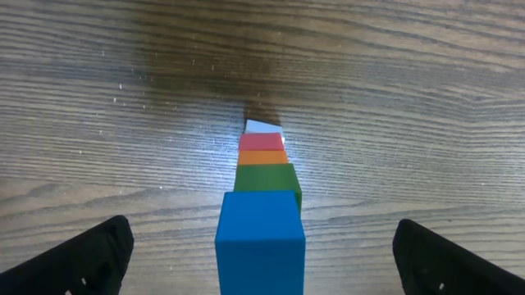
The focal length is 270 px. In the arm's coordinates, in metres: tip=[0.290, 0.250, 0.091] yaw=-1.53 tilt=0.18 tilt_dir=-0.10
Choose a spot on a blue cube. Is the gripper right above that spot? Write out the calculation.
Blue cube: pixel (259, 238)
Where the gripper would land: (261, 232)
Gap right in the image: about -0.002 m
Gap up in the image: about 0.008 m (as if seen from straight overhead; perspective puts the point's pixel below the landing spot)
Image right, in the arm's axes = (cos(yaw), sin(yaw)) = (cos(-1.53), sin(-1.53)) = (0.041, -0.999)
Image up, in the arm's axes = (-sin(yaw), cos(yaw)) = (0.999, 0.041)
Move = gap right * image right + gap up * image up = -0.002 * (0.041, -0.999) + 0.008 * (0.999, 0.041) = (0.008, 0.002) m
Goal = tip + move = (0.290, 0.250) + (0.008, 0.002) = (0.298, 0.252) m
Distance to move = sqrt(0.008^2 + 0.002^2) = 0.008 m
Lined up (within 0.02 m)? 0.008 < 0.02, so yes
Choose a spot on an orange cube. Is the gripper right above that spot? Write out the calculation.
Orange cube: pixel (250, 156)
Where the gripper would land: (261, 232)
Gap right in the image: about -0.005 m
Gap up in the image: about 0.013 m
Image right, in the arm's axes = (cos(yaw), sin(yaw)) = (cos(-1.53), sin(-1.53)) = (0.041, -0.999)
Image up, in the arm's axes = (-sin(yaw), cos(yaw)) = (0.999, 0.041)
Move = gap right * image right + gap up * image up = -0.005 * (0.041, -0.999) + 0.013 * (0.999, 0.041) = (0.013, 0.006) m
Goal = tip + move = (0.290, 0.250) + (0.013, 0.006) = (0.303, 0.256) m
Distance to move = sqrt(0.013^2 + 0.006^2) = 0.014 m
Lined up (within 0.02 m)? 0.014 < 0.02, so yes
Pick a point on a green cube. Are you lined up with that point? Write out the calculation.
Green cube: pixel (257, 177)
Where the gripper would land: (261, 232)
Gap right in the image: about -0.003 m
Gap up in the image: about 0.012 m
Image right, in the arm's axes = (cos(yaw), sin(yaw)) = (cos(-1.53), sin(-1.53)) = (0.041, -0.999)
Image up, in the arm's axes = (-sin(yaw), cos(yaw)) = (0.999, 0.041)
Move = gap right * image right + gap up * image up = -0.003 * (0.041, -0.999) + 0.012 * (0.999, 0.041) = (0.012, 0.003) m
Goal = tip + move = (0.290, 0.250) + (0.012, 0.003) = (0.302, 0.253) m
Distance to move = sqrt(0.012^2 + 0.003^2) = 0.012 m
Lined up (within 0.02 m)? 0.012 < 0.02, so yes
